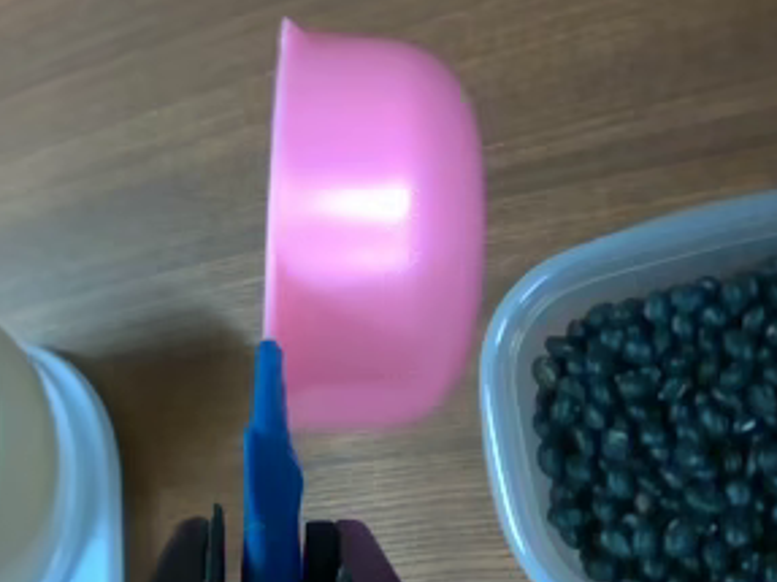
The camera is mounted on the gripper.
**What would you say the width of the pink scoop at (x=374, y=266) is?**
Around 0.032 metres across.

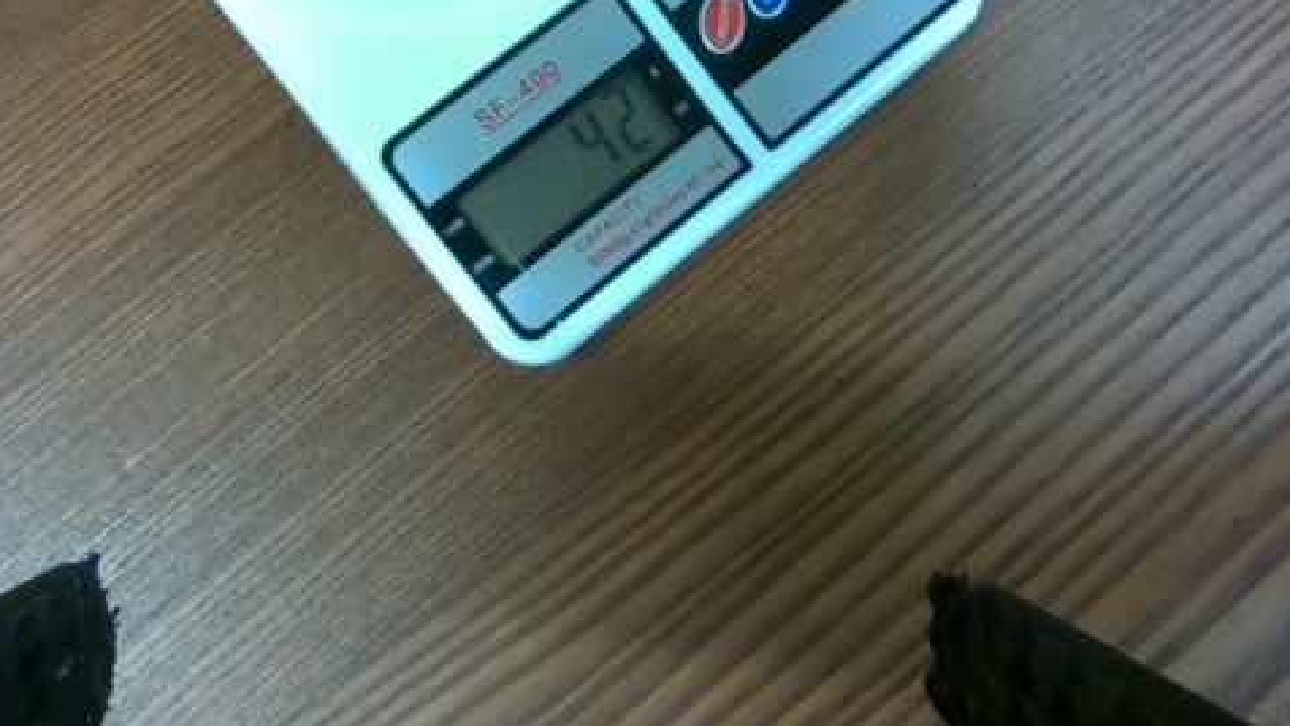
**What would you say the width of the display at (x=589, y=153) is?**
Around 0.020 metres across.

